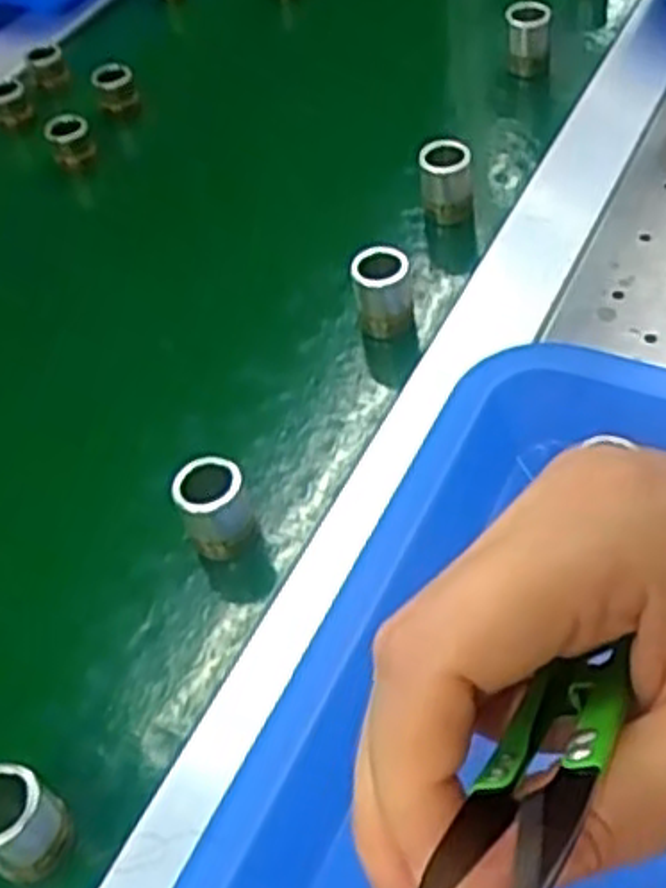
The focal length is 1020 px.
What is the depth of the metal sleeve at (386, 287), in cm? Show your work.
Edge pixels: (375, 245), (391, 339)
True span ~ 3.9 cm
Span in pixels = sqrt((391 - 375)**2 + (339 - 245)**2) = 95 px
Depth = focal length * true span / span in pixels = 1020 * 3.9 / 95 = 41.9 cm
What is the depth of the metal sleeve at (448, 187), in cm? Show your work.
Edge pixels: (443, 137), (447, 226)
True span ~ 4.0 cm
Span in pixels = sqrt((447 - 443)**2 + (226 - 137)**2) = 89 px
Depth = focal length * true span / span in pixels = 1020 * 4.0 / 89 = 45.8 cm
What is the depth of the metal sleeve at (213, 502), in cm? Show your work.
Edge pixels: (190, 460), (232, 556)
True span ~ 3.6 cm
Span in pixels = sqrt((232 - 190)**2 + (556 - 460)**2) = 105 px
Depth = focal length * true span / span in pixels = 1020 * 3.6 / 105 = 35.0 cm
